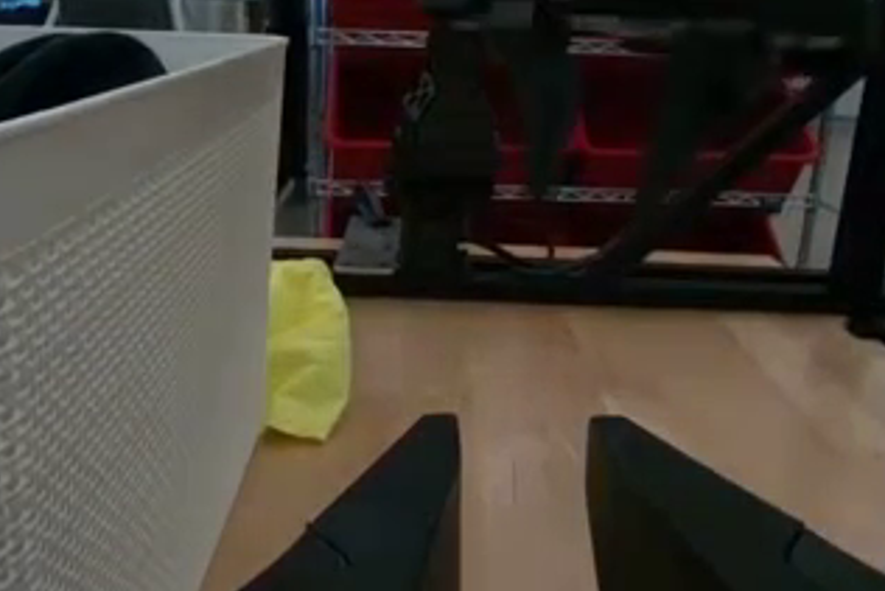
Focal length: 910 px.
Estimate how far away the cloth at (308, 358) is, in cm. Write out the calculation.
Real size ≈ 11.6 cm
Opposite edges: (308, 261), (308, 438)
Size in pixels = 438 − 261 = 177 px
Distance from the camera = focal length × real size / size in pixels = 910 × 11.6 / 177 = 59.6 cm
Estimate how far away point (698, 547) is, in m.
0.073
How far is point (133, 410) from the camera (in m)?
0.266
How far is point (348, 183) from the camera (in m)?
2.281
